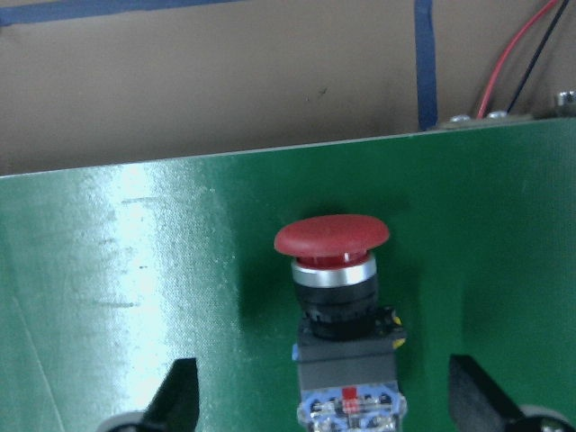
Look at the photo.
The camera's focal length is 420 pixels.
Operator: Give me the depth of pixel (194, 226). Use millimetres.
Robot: Approximately 168 millimetres.
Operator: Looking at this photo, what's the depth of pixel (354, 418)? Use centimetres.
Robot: Maybe 15 centimetres.
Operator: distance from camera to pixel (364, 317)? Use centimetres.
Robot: It's roughly 15 centimetres from the lens.
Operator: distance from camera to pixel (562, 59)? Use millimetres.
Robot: Its depth is about 220 millimetres.
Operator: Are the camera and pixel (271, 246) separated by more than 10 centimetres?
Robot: yes
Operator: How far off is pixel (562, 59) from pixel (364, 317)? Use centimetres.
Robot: Looks like 18 centimetres.
